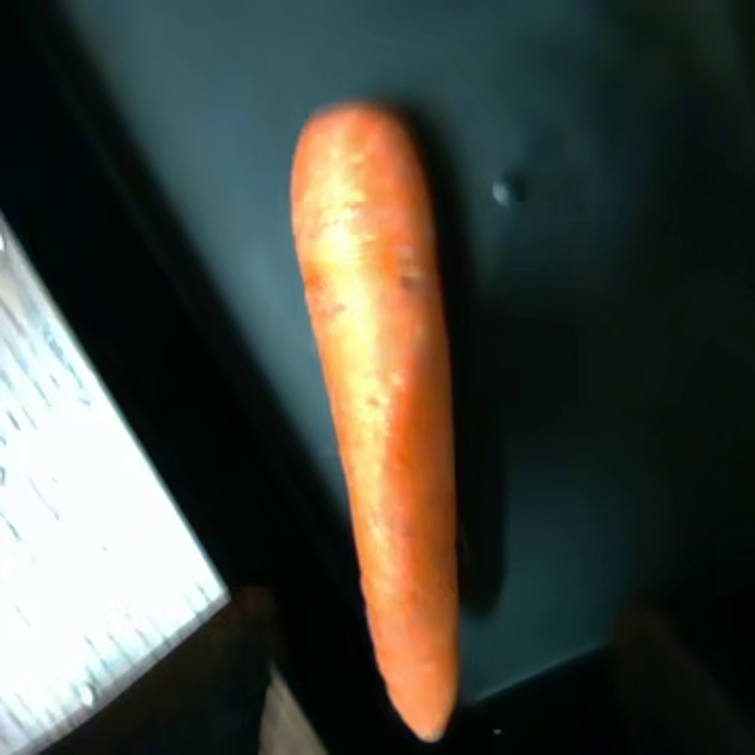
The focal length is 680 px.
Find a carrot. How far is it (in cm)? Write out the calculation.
Pixel: (361, 191)
Endpoints: (337, 428), (449, 414)
Size in pixels = √((449 - 337)² + (428 - 414)²) = 113 px
Real size ≈ 2.6 cm
Distance from the camera = focal length · real size / size in pixels = 680 · 2.6 / 113 = 15.6 cm
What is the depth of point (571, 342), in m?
0.174
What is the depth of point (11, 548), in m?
0.180
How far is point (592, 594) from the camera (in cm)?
18.7
